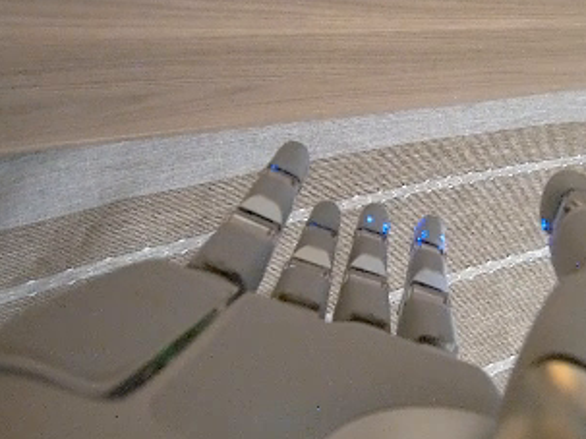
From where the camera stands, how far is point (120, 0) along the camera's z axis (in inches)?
11.40

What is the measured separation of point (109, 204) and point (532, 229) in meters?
0.470

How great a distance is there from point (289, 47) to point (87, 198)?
0.241 meters

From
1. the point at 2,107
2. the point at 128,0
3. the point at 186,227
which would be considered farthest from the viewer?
the point at 186,227

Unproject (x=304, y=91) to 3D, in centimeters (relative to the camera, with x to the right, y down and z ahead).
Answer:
(1.5, -11.4, 43.3)

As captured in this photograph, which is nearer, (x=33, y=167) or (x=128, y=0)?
(x=128, y=0)

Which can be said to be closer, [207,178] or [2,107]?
[2,107]

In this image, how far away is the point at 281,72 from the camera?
39.2cm

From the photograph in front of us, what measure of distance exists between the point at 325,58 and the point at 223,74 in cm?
8.4

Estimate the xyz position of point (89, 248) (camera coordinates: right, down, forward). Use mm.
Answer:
(-174, 25, 467)

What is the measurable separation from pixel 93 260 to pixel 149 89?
162 mm

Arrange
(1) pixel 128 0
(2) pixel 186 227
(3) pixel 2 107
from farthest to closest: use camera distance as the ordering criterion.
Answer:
(2) pixel 186 227 → (3) pixel 2 107 → (1) pixel 128 0

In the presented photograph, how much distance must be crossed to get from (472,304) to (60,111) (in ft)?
1.393

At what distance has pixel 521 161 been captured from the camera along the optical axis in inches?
20.26

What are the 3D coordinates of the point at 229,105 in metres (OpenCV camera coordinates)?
(-0.053, -0.098, 0.436)

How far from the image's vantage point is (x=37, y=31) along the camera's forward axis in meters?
0.309

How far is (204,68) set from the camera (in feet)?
1.215

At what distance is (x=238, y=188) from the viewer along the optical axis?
0.485 m

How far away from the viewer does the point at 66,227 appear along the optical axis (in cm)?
46.9

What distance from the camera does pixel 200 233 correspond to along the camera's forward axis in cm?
47.5

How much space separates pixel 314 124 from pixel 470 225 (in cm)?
21.7

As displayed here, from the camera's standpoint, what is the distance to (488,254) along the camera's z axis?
0.488 metres
